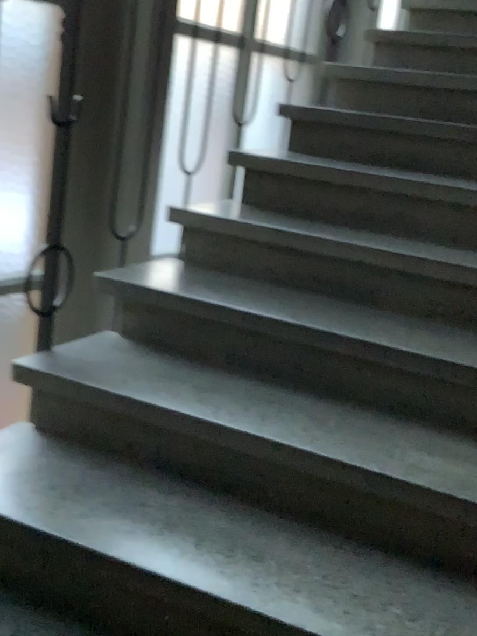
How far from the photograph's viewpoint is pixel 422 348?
75.5 inches

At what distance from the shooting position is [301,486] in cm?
172

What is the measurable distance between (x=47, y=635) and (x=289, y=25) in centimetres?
285

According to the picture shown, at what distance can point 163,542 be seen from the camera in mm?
1590

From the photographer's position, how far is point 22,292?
98.6 inches

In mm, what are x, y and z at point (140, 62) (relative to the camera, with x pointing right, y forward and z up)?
(-307, 2660, 797)

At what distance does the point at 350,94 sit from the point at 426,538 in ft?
6.38

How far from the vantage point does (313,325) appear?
1.97m

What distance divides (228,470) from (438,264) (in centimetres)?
77

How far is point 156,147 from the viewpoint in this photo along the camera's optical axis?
2.70 metres

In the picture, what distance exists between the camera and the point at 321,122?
119 inches

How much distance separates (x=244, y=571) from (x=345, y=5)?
262 cm

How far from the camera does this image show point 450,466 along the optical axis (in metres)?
1.70

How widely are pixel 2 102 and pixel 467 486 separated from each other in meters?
1.26

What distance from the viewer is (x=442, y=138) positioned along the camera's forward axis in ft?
9.20

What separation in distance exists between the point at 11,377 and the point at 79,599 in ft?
2.19

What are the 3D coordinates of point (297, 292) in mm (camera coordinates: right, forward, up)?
(157, 2314, 68)

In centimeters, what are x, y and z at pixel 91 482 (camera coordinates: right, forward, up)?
(-30, 179, -33)
